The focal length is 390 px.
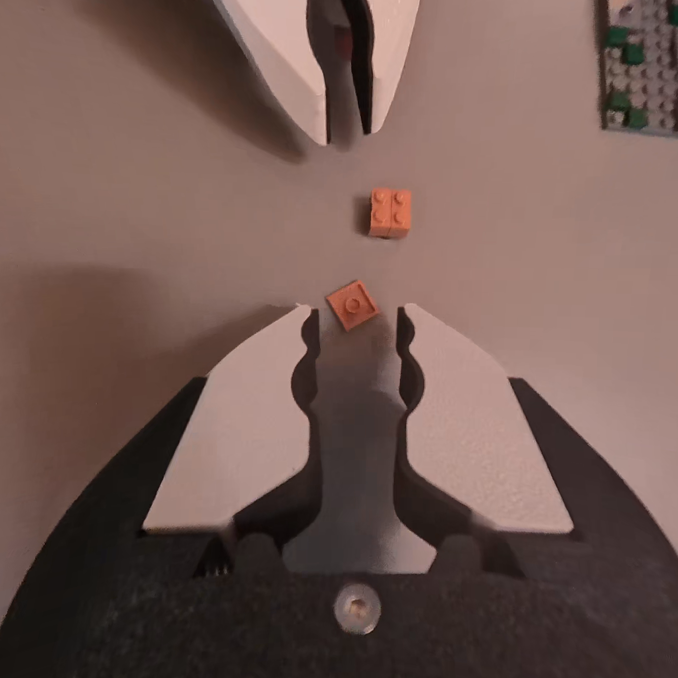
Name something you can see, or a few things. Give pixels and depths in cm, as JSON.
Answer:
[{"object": "grey studded baseplate", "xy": [676, 38], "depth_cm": 17.2}]

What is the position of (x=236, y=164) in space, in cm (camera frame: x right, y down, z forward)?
(-4.3, -7.4, 16.5)

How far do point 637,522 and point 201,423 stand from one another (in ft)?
0.27

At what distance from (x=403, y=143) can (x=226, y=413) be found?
0.14 meters

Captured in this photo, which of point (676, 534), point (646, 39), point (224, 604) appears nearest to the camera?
point (224, 604)

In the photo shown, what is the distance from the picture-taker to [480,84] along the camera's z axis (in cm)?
17.3

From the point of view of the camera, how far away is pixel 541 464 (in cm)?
7.1

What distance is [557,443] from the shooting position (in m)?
0.07

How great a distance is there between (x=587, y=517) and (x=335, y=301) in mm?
113

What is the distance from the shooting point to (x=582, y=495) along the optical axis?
2.58 inches

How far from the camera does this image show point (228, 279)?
0.16 meters

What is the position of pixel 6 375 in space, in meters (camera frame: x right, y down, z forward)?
(-0.124, 0.013, 0.152)

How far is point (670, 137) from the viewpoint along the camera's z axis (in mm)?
172

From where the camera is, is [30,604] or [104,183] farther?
[104,183]

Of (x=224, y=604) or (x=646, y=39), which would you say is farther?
(x=646, y=39)

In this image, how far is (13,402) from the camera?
15.1 cm

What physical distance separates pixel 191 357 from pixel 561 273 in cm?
15.8

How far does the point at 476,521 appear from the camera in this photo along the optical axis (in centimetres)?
6.3
